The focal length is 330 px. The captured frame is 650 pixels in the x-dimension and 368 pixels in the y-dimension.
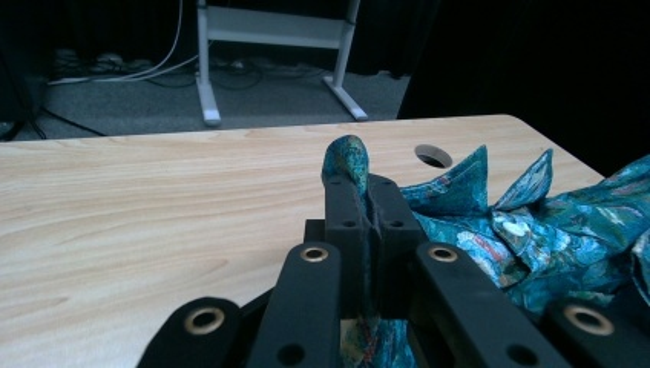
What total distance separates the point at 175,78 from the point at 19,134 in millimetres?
721

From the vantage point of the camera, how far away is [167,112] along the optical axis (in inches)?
57.61

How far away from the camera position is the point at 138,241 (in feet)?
0.81

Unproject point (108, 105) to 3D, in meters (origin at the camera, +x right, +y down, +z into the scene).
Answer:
(-0.935, -0.342, 1.421)

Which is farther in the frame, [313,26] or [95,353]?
[313,26]

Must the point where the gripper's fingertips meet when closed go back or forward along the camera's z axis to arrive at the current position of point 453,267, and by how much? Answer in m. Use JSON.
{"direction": "back", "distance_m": 0.047}

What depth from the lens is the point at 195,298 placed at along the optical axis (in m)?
0.22

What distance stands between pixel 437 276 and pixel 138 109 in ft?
5.39

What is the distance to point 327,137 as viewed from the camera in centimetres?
40.8

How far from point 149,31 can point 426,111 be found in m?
1.40

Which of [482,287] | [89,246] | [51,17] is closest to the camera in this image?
[482,287]

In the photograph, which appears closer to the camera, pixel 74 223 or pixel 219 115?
pixel 74 223

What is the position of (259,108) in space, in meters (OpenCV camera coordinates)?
(-0.324, -0.378, 1.644)

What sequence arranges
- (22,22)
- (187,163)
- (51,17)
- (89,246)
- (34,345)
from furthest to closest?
(51,17) > (22,22) > (187,163) > (89,246) > (34,345)

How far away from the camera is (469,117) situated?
0.54 metres

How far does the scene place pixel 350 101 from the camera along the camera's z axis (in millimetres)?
1814

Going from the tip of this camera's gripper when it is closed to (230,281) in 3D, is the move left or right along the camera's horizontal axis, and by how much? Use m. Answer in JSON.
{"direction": "left", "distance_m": 0.078}

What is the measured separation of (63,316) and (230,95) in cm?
160.7

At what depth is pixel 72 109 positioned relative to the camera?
1349 millimetres

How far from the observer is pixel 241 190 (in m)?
0.31

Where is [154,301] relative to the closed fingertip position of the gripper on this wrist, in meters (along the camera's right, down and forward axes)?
(-0.122, 0.069, 0.104)

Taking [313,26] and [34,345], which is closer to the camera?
[34,345]

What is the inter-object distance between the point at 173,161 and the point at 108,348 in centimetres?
17.6

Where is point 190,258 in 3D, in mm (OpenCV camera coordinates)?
(-100, 55, 246)

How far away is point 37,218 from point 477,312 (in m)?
0.31

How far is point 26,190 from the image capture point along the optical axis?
0.859ft

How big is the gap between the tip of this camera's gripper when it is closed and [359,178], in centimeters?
1.2
